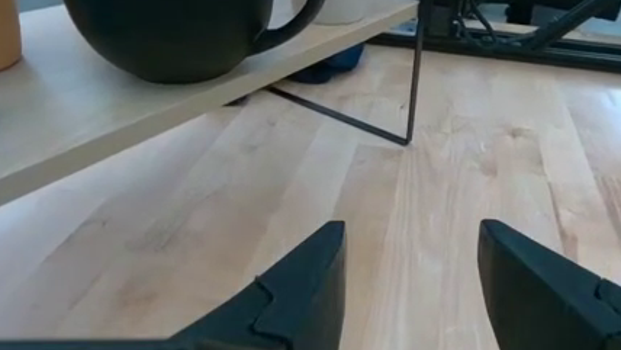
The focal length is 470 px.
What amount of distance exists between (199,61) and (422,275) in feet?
0.700

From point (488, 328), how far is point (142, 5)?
27.3 cm

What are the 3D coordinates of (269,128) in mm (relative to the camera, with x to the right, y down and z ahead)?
(-43, -51, 521)

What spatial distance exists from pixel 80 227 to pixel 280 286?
37.0 cm

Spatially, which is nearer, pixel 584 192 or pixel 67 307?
pixel 67 307

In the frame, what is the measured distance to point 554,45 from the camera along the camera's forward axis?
0.686 m

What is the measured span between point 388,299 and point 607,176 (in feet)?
0.905

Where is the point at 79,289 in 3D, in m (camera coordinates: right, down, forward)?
(-0.157, 0.078, 0.346)

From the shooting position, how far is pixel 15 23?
0.276 metres

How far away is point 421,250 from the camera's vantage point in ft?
1.187

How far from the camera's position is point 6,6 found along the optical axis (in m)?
0.266

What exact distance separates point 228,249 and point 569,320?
0.325 metres

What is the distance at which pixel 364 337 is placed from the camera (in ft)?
0.988

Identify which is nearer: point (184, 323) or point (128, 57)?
point (128, 57)

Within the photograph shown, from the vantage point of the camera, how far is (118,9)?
0.219 meters

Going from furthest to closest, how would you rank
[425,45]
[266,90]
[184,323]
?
[425,45] > [266,90] > [184,323]

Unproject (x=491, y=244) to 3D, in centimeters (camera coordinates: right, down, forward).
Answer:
(3.7, 1.4, 9.3)

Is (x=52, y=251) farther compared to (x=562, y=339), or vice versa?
(x=52, y=251)

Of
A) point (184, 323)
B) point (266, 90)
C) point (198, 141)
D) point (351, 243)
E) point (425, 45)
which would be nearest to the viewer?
point (184, 323)

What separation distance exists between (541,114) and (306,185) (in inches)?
12.30

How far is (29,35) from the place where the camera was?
1.059ft

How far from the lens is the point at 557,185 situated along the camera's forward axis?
423 mm

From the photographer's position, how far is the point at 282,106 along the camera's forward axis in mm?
563
